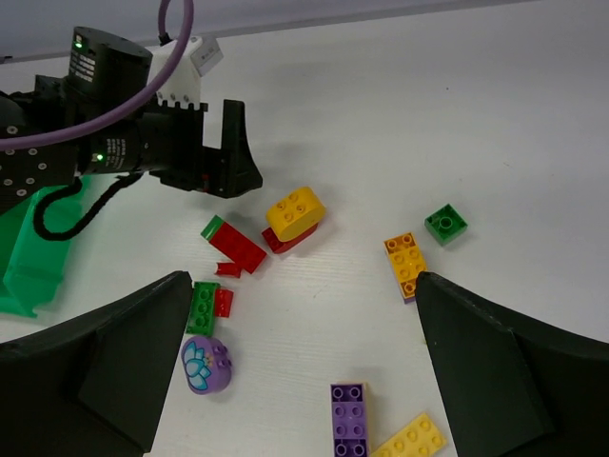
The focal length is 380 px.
Please work out how wide the green brick near <444, 224> is. (Unit: mm) No need to be exact. Answer: 37
Find the depth of the yellow rounded brick near <301, 209>. (Unit: mm) No need to be exact. Answer: 405
how wide is the yellow rounded brick near <301, 209>, more than 110 millimetres? Answer: nope
